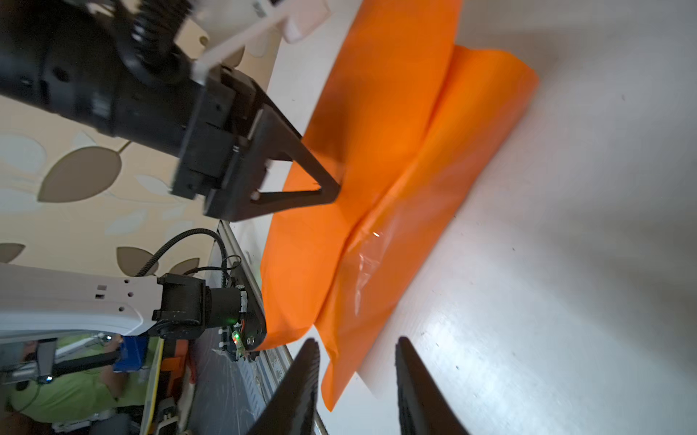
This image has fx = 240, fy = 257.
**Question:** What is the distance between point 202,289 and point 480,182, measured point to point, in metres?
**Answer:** That's roughly 0.444 meters.

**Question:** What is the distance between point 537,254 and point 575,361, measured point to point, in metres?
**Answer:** That's roughly 0.056 meters.

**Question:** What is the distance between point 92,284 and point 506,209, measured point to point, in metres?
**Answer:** That's roughly 0.443 meters.

